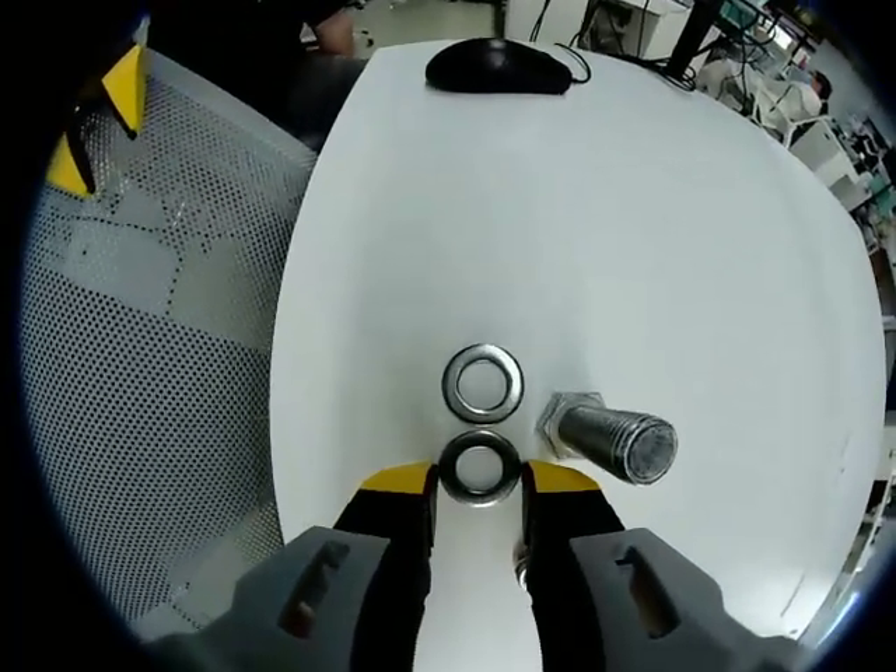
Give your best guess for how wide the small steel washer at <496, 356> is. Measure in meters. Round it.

0.04 meters

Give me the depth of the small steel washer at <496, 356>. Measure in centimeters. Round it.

13 centimeters

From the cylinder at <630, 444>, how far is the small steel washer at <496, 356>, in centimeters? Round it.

8 centimeters

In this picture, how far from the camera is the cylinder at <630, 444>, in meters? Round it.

0.06 meters

